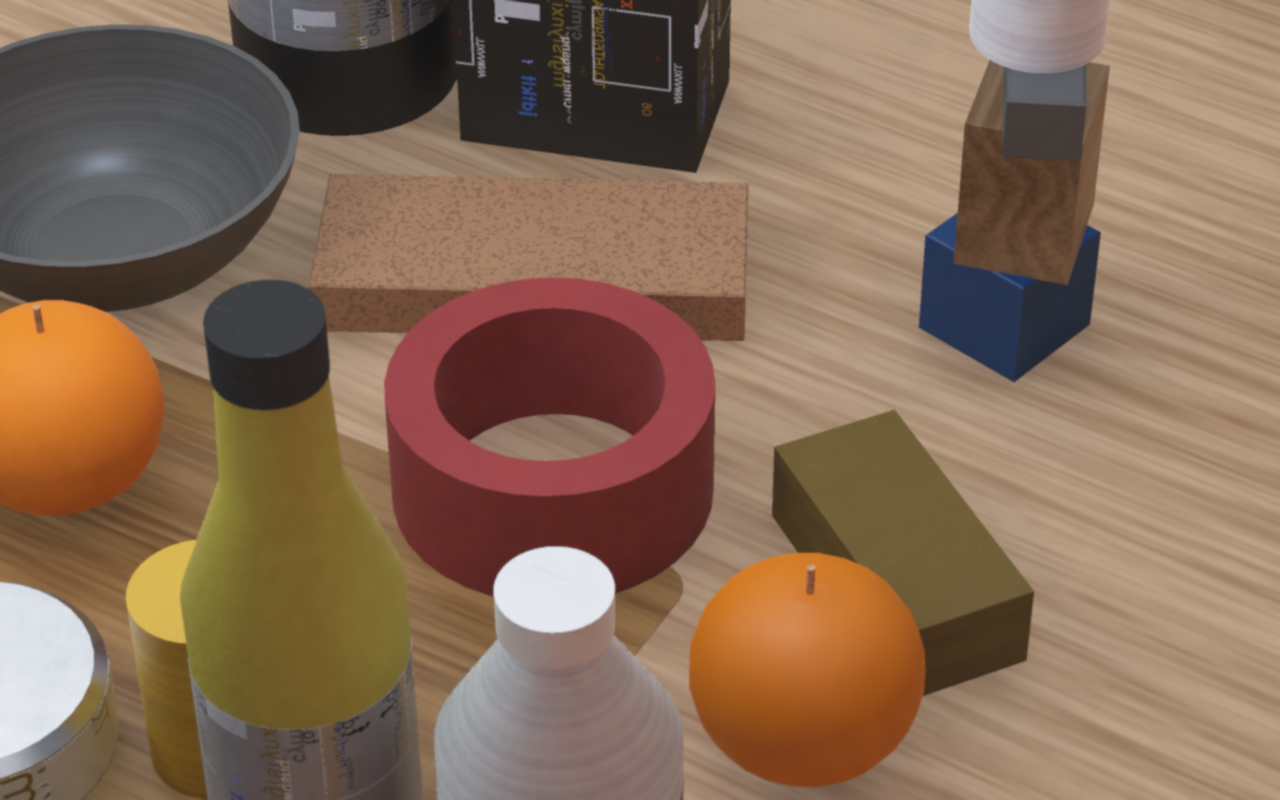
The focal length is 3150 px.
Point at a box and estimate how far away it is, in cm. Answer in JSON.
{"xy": [528, 233], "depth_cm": 113.4}
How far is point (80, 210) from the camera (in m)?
1.173
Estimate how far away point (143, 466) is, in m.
1.042
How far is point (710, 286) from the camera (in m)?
1.111
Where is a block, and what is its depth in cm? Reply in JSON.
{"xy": [907, 541], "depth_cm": 100.0}
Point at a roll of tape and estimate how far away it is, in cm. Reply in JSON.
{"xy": [551, 372], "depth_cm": 108.0}
